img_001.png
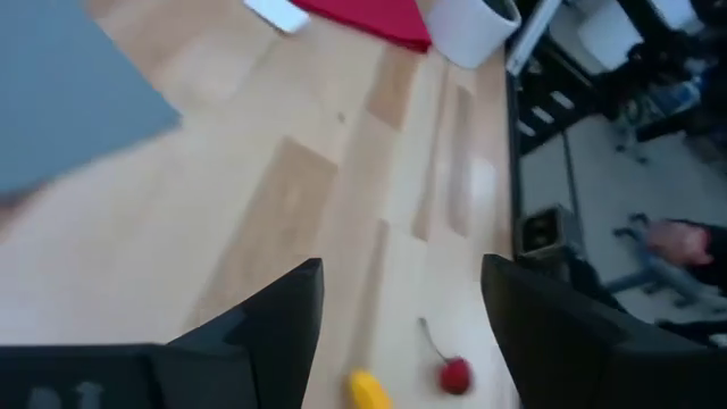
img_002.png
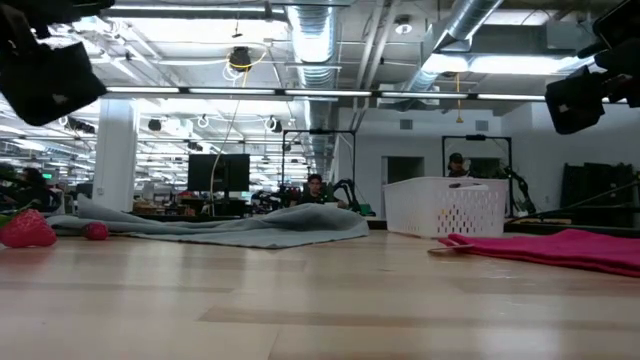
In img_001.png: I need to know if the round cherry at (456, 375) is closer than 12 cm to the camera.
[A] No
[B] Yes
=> A
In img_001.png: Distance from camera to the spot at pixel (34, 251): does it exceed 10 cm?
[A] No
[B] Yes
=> B
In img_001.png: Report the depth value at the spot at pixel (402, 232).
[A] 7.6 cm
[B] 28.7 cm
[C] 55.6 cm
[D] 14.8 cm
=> B
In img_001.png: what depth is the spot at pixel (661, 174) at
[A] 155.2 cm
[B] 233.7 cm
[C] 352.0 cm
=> C
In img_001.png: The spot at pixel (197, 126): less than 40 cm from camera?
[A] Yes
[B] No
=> A
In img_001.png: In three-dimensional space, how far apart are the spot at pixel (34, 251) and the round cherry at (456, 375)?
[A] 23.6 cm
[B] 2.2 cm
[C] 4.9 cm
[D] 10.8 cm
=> A
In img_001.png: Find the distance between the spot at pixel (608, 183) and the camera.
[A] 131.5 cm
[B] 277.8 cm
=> B
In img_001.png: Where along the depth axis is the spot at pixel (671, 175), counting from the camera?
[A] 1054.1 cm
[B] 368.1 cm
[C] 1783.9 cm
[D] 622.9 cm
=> B
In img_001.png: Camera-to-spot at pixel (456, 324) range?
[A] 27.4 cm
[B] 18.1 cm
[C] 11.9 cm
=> A
